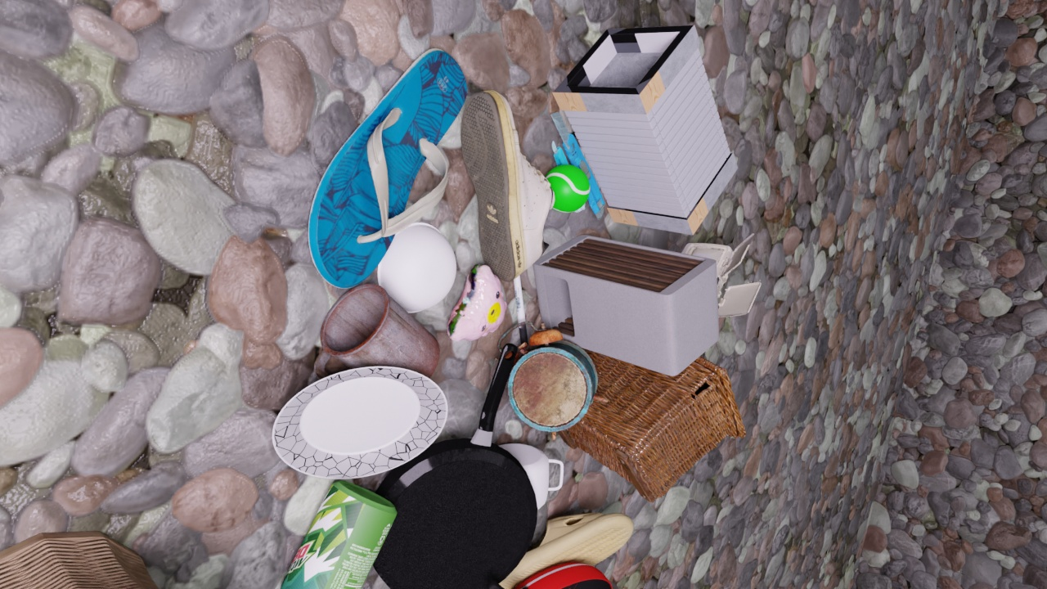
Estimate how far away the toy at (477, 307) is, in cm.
96.0
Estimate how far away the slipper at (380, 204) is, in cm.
81.7
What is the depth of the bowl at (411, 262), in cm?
88.7
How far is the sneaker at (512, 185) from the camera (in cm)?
93.0
